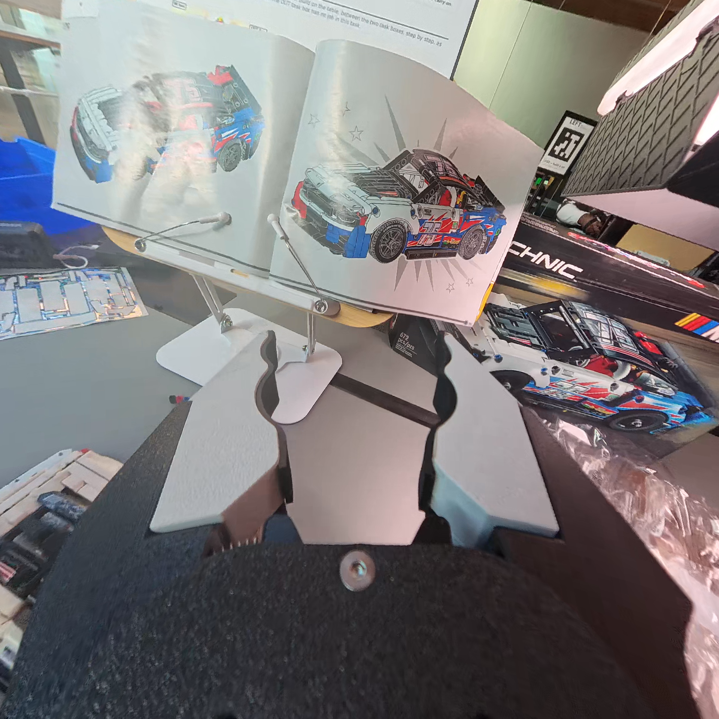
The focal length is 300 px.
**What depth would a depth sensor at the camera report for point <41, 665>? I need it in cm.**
4.3

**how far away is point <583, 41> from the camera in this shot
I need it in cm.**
238.9

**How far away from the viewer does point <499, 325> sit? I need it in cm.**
40.7

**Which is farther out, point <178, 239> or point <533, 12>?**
point <533, 12>

